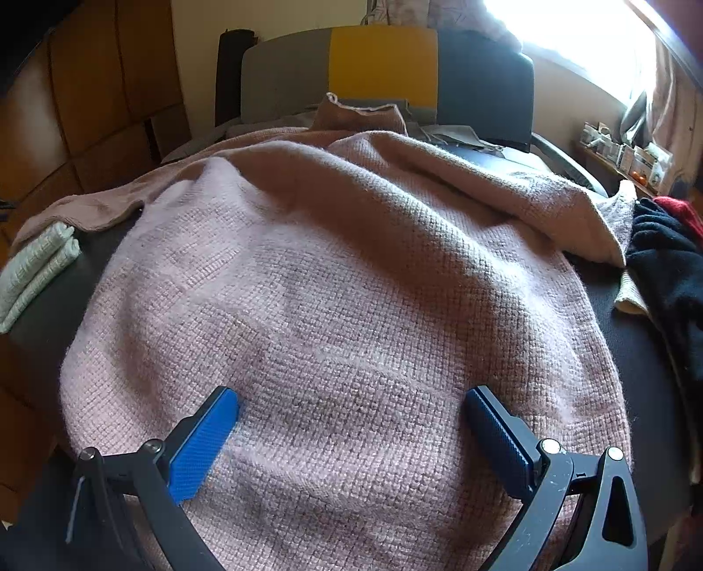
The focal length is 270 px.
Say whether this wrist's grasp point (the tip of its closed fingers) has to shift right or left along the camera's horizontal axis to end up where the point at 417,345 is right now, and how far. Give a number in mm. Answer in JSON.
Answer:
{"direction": "right", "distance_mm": 29}

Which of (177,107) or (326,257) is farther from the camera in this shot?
(177,107)

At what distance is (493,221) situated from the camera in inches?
7.78

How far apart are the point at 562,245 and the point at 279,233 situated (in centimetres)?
22.4

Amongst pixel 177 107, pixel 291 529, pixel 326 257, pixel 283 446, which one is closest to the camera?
pixel 291 529

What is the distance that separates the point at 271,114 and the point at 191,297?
104.1 centimetres

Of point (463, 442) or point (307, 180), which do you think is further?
point (307, 180)

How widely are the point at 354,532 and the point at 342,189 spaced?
194 mm

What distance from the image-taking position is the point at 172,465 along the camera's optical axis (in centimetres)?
5.4

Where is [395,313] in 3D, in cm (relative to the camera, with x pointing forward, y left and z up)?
(13.4, -2.2, -0.3)

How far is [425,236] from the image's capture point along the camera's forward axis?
0.143 metres

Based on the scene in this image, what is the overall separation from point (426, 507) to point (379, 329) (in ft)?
0.267

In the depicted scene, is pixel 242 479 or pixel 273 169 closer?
pixel 242 479

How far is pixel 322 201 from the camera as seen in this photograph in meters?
0.188

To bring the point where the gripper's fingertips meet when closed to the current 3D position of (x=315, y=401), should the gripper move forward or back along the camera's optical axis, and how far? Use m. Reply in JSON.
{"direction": "back", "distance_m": 0.026}

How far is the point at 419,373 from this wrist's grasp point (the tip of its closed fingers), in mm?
34

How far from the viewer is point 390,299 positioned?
13.9 cm

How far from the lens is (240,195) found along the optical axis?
0.677ft

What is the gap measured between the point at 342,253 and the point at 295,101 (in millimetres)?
985

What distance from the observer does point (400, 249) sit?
0.150 m

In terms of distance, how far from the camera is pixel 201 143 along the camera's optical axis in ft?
2.283

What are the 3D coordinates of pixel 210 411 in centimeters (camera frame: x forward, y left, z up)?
(8.2, 5.0, -3.7)

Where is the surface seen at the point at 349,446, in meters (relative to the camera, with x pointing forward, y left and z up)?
(0.092, 0.001, -0.052)

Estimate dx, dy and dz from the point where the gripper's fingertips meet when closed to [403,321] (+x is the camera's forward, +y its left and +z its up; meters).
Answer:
(0.001, -0.024, 0.029)

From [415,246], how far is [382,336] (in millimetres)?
56

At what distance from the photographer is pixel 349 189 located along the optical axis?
0.573 ft

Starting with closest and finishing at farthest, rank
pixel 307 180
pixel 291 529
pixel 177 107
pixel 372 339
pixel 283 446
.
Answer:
pixel 291 529 < pixel 283 446 < pixel 372 339 < pixel 307 180 < pixel 177 107
